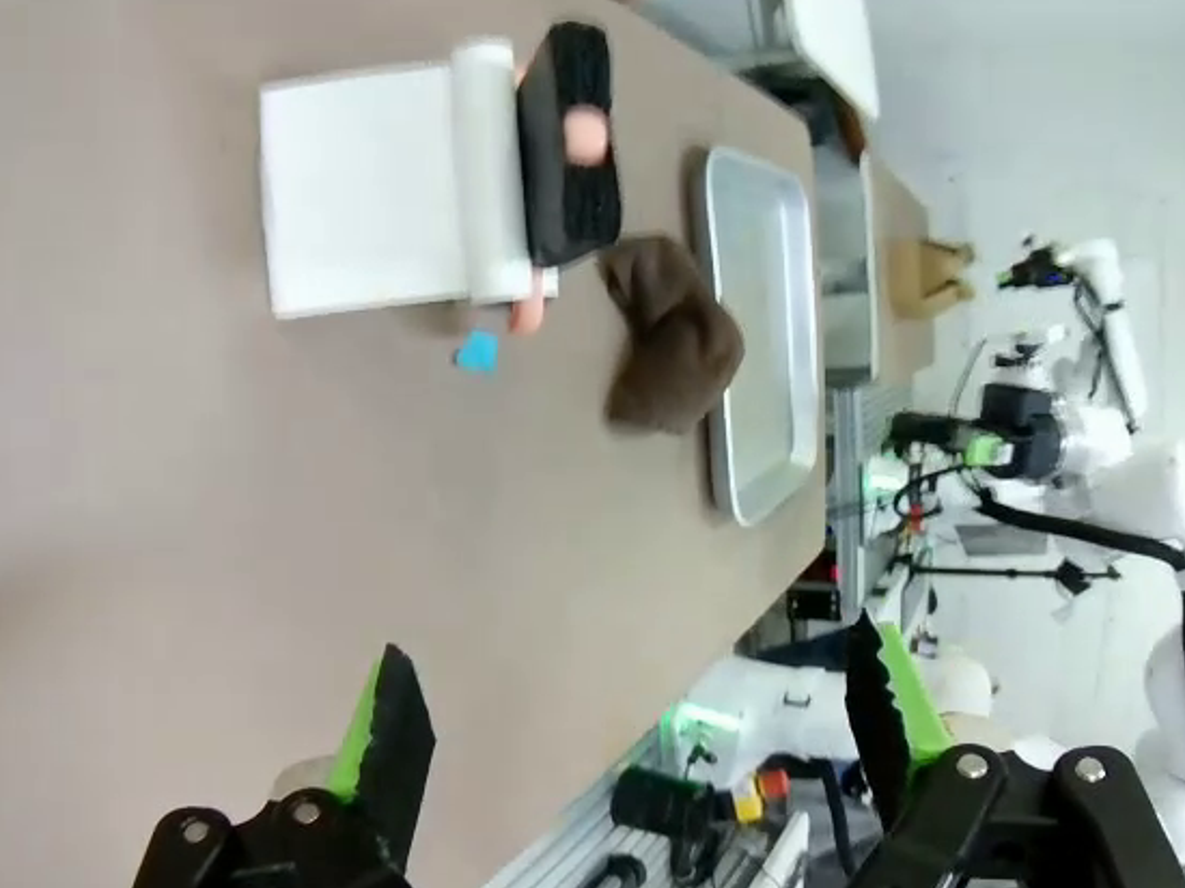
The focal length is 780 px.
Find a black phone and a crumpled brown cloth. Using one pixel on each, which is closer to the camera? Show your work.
Black phone: at (565, 141), depth ~ 24.7 cm
Crumpled brown cloth: at (668, 341), depth ~ 56.1 cm
Comparison: 24.7 < 56.1
Closer: black phone
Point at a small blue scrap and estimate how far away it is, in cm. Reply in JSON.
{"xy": [477, 352], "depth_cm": 42.1}
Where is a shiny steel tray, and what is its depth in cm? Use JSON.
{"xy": [763, 330], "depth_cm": 83.4}
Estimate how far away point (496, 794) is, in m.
0.45
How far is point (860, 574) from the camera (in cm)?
210.3
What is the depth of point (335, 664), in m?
0.34
